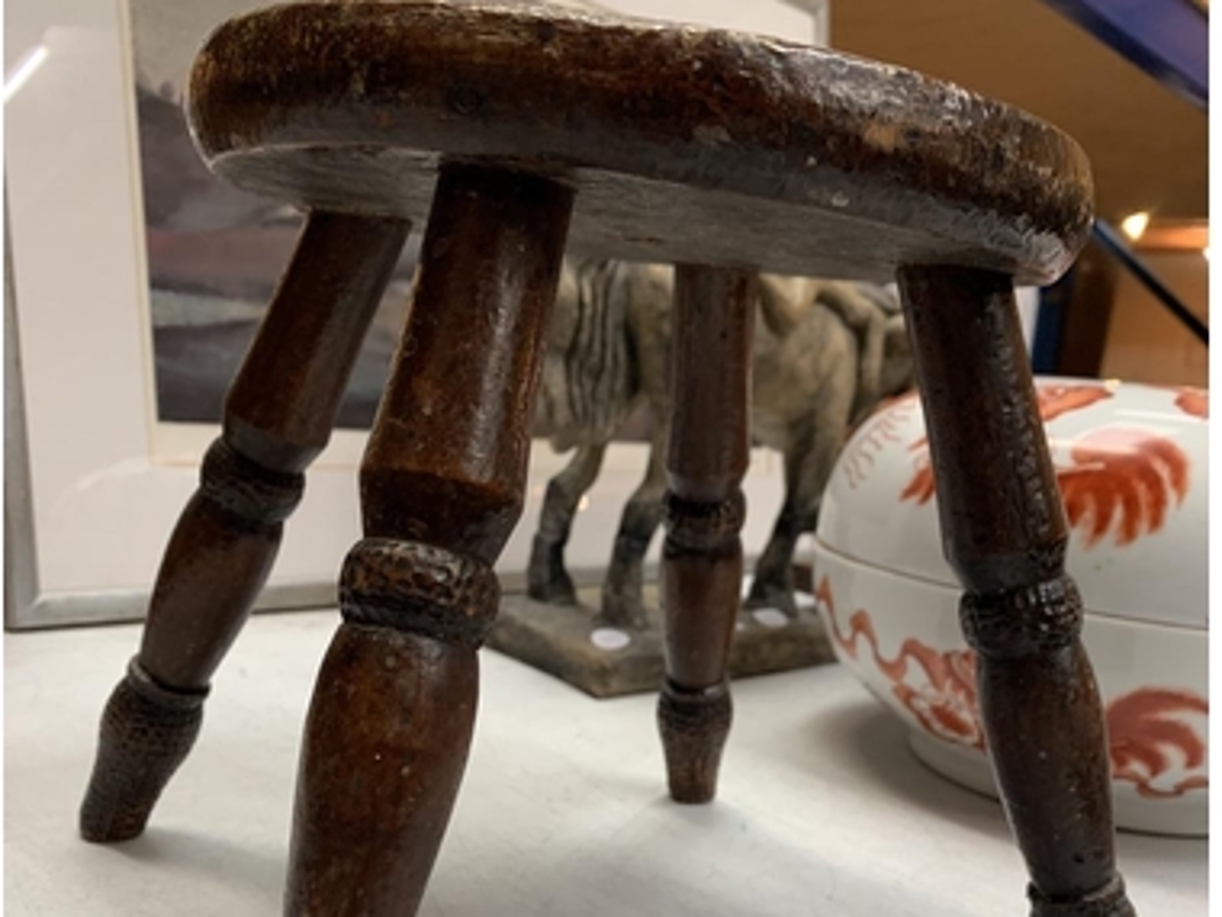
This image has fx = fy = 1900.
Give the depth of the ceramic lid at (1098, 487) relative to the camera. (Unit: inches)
The distance between the lens and the ceramic lid at (1098, 487) is 31 inches.

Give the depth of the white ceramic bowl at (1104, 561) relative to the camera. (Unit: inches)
The distance between the lens and the white ceramic bowl at (1104, 561) is 30 inches.

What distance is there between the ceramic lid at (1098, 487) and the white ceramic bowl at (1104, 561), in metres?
Between the ceramic lid at (1098, 487) and the white ceramic bowl at (1104, 561), the distance is 0.03 metres.

